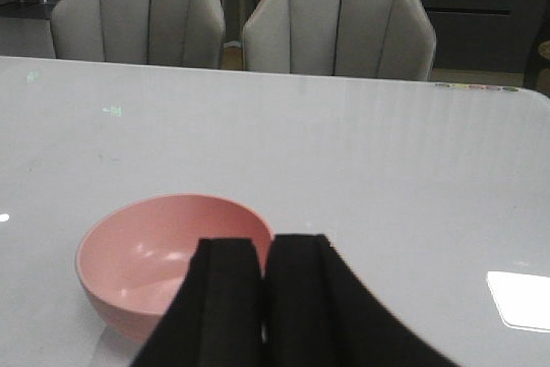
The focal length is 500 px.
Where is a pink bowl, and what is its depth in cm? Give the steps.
Location: (133, 256)
Edges: (89, 300), (243, 206)
Span in pixels = √((243 - 89)² + (300 - 206)²) = 180 px
Physical span ≈ 13.0 cm
Distance from the camera = focal length × physical span / span in pixels = 500 × 13.0 / 180 = 36.1 cm
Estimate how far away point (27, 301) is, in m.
0.374
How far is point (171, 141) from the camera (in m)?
0.639
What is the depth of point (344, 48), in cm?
131.8
